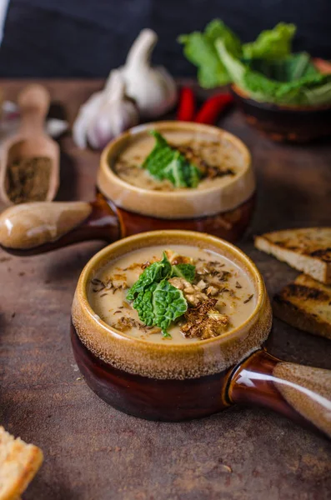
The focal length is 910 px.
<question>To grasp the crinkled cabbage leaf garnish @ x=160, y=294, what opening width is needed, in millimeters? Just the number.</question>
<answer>34</answer>
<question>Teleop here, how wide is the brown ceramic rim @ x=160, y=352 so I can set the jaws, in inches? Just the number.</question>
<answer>4.6</answer>
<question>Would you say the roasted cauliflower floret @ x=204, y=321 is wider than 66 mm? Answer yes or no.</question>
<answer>No</answer>
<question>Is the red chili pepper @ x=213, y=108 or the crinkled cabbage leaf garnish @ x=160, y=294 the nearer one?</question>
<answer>crinkled cabbage leaf garnish</answer>
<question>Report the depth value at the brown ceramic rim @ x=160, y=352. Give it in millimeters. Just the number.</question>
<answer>522</answer>
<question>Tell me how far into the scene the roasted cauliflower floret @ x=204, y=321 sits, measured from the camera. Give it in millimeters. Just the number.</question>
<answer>544</answer>
